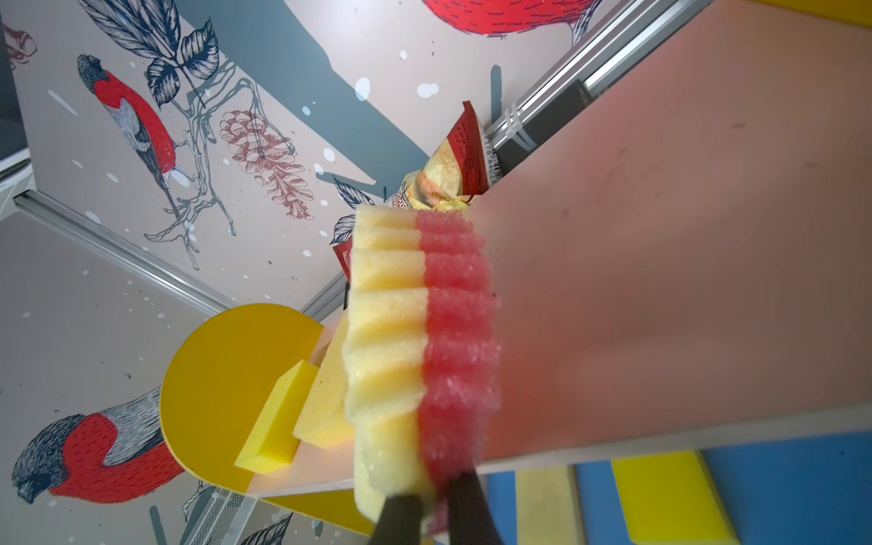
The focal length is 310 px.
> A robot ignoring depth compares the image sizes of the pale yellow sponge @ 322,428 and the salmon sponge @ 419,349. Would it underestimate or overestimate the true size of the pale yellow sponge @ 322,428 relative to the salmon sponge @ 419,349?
Underestimate.
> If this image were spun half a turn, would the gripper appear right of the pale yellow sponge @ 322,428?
No.
